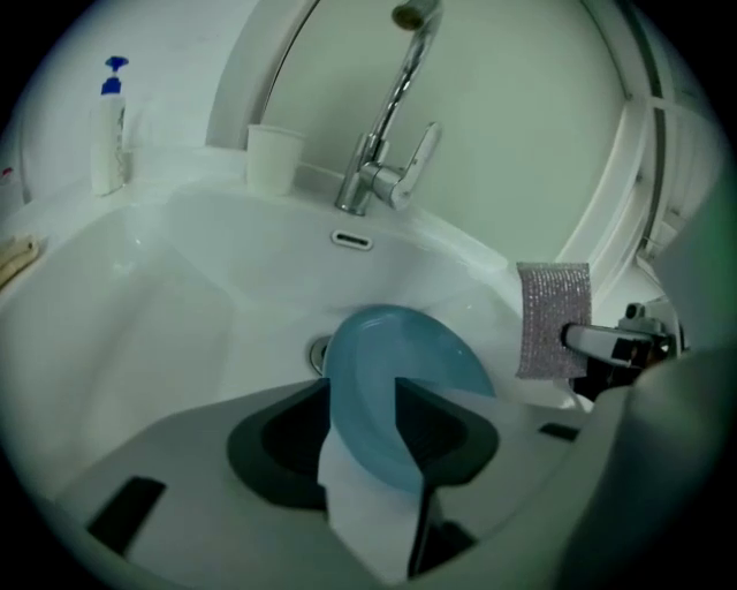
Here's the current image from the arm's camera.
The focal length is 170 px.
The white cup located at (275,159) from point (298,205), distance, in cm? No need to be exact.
6

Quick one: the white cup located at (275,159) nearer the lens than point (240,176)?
yes

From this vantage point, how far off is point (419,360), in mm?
243

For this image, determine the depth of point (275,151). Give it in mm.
141

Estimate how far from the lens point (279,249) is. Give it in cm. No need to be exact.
19

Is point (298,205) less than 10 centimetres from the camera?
no

